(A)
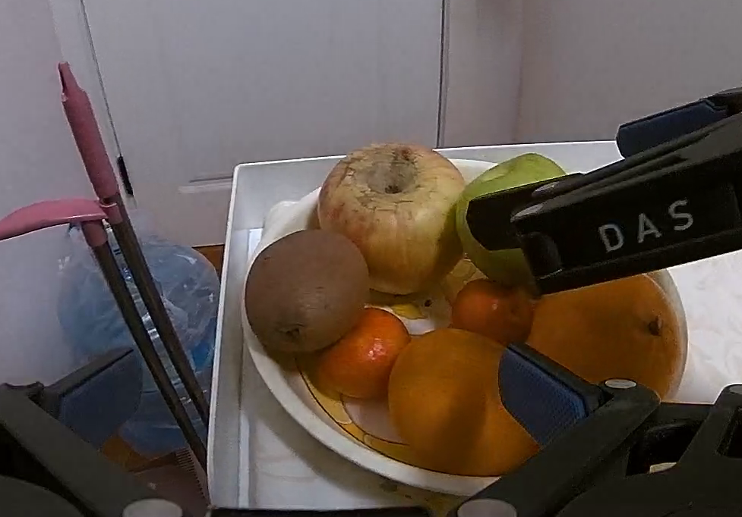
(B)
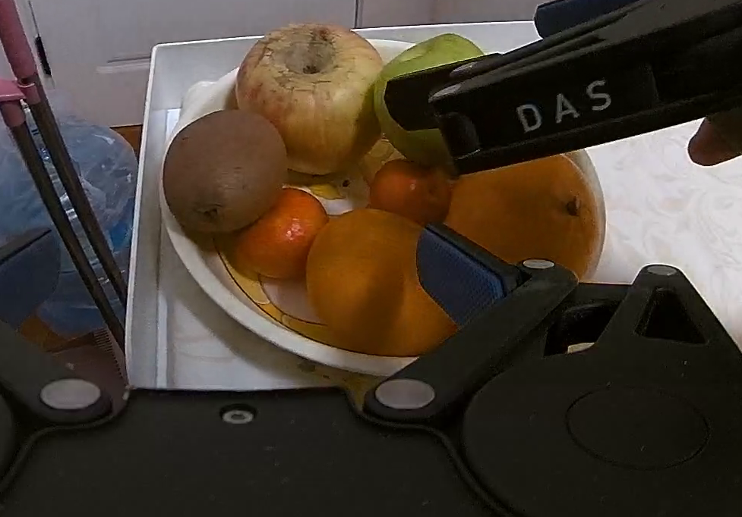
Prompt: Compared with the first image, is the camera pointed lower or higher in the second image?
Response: lower

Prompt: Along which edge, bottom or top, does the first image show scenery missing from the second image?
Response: top

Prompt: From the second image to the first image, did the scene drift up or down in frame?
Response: down

